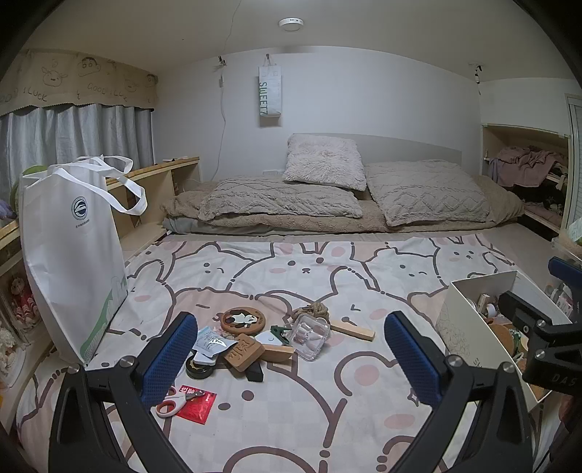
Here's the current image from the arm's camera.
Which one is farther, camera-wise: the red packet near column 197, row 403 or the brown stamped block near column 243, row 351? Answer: Of the red packet near column 197, row 403 and the brown stamped block near column 243, row 351, the more remote from the camera is the brown stamped block.
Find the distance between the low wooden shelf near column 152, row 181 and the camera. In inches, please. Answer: Relative to the camera, the low wooden shelf near column 152, row 181 sits at a depth of 35.4 inches.
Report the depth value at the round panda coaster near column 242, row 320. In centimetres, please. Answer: The round panda coaster near column 242, row 320 has a depth from the camera of 45.5 centimetres.
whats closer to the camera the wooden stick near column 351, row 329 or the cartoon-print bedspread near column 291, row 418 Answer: Comparing how far the wooden stick near column 351, row 329 and the cartoon-print bedspread near column 291, row 418 are from the camera, the nearer is the cartoon-print bedspread.
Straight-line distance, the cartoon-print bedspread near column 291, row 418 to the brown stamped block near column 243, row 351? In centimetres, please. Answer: The distance of the cartoon-print bedspread near column 291, row 418 from the brown stamped block near column 243, row 351 is about 14.3 centimetres.
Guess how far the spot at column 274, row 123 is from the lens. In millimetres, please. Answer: The estimated depth of the spot at column 274, row 123 from the camera is 1101 millimetres.
